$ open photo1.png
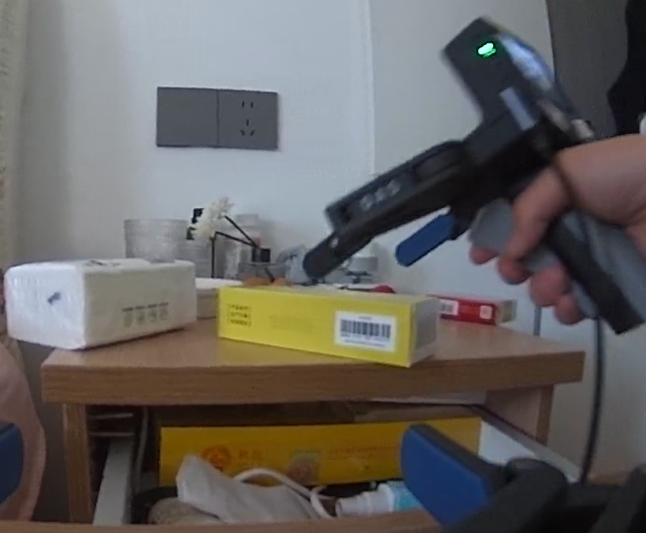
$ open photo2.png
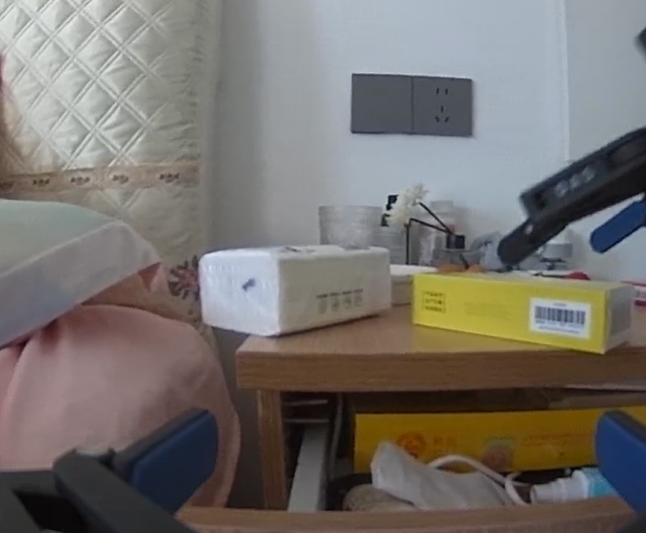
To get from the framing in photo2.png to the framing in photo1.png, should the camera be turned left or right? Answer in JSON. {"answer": "right"}
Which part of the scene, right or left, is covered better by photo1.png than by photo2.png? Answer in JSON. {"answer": "right"}
